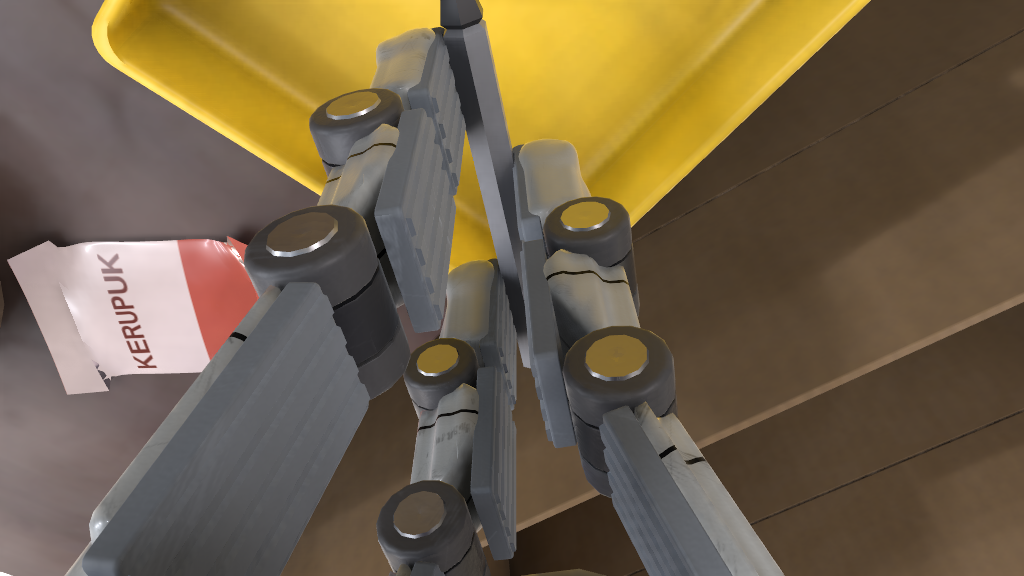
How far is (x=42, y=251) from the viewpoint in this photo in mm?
253

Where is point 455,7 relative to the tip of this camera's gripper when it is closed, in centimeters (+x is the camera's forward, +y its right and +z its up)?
(-1.6, -0.8, 3.9)

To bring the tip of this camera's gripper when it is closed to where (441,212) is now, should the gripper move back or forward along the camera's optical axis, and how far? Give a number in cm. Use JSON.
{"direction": "back", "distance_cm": 3.8}

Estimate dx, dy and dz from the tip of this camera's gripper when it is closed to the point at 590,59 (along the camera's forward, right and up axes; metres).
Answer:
(0.076, 0.025, 0.057)

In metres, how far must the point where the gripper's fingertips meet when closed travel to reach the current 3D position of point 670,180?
0.08

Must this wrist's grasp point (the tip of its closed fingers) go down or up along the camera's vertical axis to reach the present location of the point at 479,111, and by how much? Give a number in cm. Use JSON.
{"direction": "up", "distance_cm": 2.4}

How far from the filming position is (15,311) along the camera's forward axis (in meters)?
0.27

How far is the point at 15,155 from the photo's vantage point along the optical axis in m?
0.24

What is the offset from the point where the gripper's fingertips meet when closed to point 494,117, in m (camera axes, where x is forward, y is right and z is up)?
(-0.003, -0.002, 0.023)

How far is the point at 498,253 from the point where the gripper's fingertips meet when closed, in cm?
1.7

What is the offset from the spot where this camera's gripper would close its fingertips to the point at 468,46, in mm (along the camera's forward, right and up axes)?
(-12, -6, 34)

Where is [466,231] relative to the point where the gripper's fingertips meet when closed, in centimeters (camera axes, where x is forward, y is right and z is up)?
(9.5, -1.3, 0.8)

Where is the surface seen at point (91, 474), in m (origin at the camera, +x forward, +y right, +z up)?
(0.324, -0.174, -0.077)

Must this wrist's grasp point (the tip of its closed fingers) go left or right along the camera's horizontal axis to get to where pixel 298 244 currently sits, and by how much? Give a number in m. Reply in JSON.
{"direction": "left", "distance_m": 0.023}

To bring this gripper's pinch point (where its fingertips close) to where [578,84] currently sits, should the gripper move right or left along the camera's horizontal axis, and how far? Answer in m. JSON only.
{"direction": "right", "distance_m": 0.022}

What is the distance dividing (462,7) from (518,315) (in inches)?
2.79

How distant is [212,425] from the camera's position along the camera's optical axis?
7.0 centimetres

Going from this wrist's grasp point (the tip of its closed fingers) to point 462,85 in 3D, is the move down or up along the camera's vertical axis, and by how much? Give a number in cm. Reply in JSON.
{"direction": "up", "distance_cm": 2.8}
